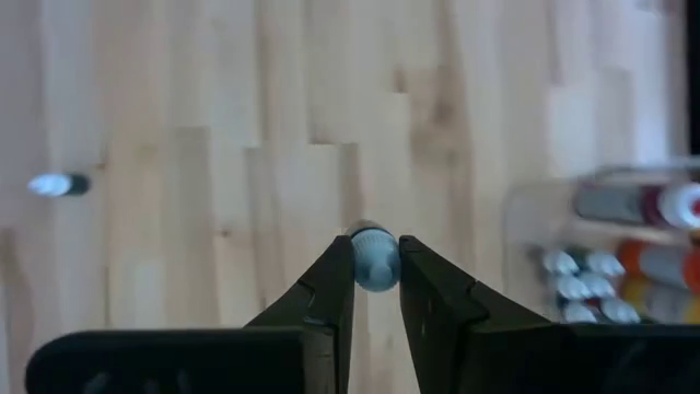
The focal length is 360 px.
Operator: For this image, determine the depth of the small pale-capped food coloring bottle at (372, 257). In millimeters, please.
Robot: 101 millimeters or so.
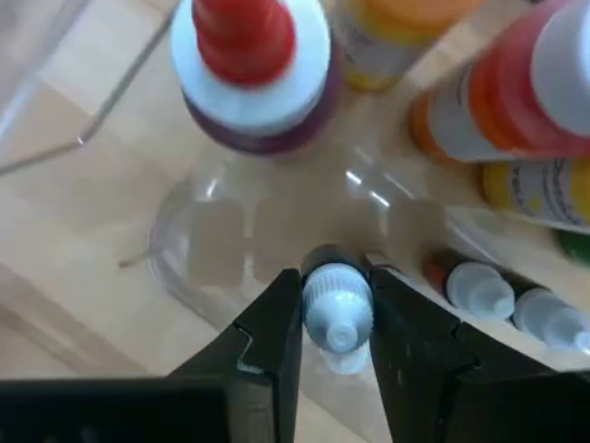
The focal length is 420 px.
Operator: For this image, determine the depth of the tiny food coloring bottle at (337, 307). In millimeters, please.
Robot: 92 millimeters or so.
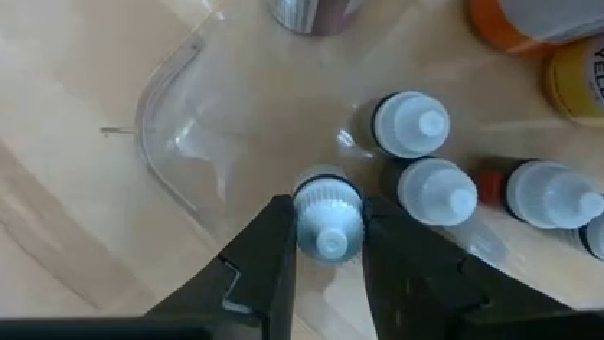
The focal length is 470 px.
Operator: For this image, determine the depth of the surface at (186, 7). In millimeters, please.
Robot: 156 millimeters or so.
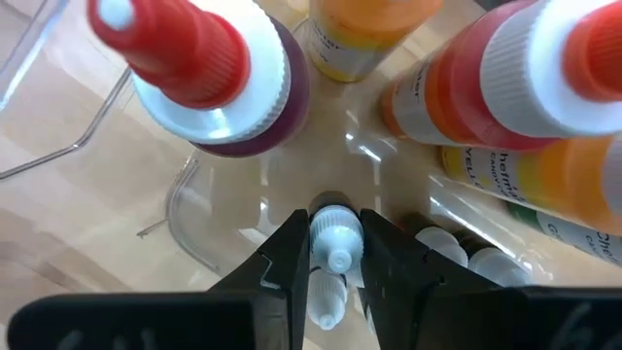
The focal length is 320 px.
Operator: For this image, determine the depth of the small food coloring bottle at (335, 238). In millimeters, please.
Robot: 93 millimeters or so.
